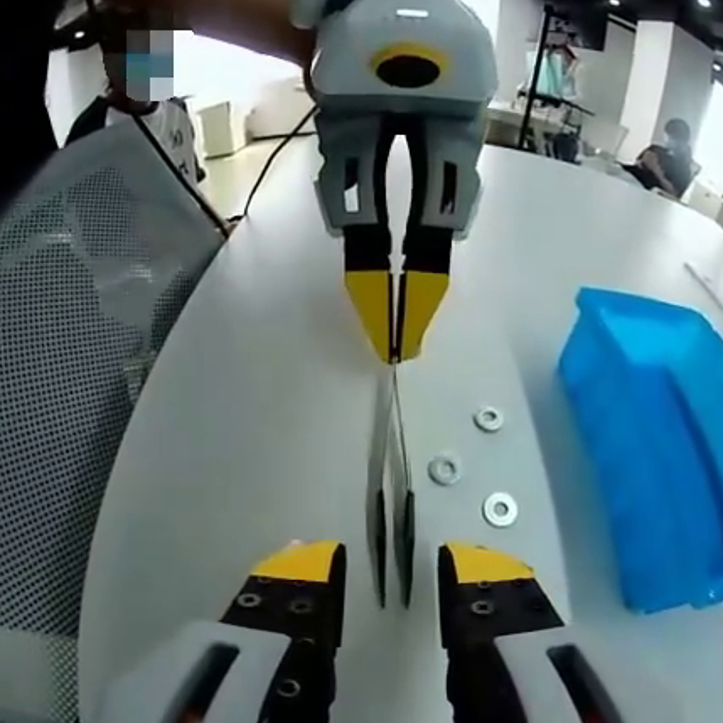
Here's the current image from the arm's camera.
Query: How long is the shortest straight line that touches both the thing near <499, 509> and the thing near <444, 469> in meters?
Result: 0.016
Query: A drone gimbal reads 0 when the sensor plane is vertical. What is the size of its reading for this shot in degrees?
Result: 46
